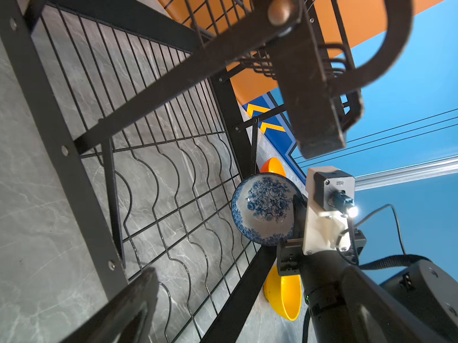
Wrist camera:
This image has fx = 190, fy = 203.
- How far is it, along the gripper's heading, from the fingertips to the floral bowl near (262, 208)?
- 22.2cm
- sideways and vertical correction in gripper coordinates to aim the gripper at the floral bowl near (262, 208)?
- 2.2cm to the right, then 13.1cm down
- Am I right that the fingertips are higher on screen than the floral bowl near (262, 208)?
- no
